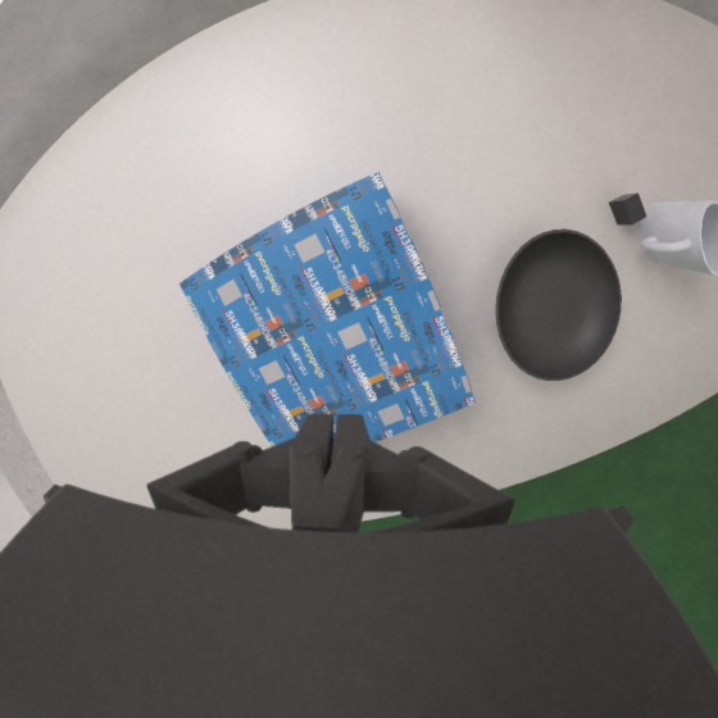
Input: how far the block located at (627, 209) from the box located at (331, 319)
Output: ~12.5 inches
Input: how far the bowl located at (558, 304) from the mug located at (685, 230)
Output: ~6.6 inches
Input: how far the spot at (113, 314) from the spot at (167, 275)
Output: ~4.1 inches
Input: how far the spot at (149, 422) from the spot at (571, 80)
Output: ~26.1 inches
Input: how far the spot at (650, 486) from the spot at (604, 207)
Output: ~25.4 inches
Input: I'm trying to figure out if the box located at (331, 319) or the bowl located at (558, 304) is closer to the camera. Which?
Output: the box
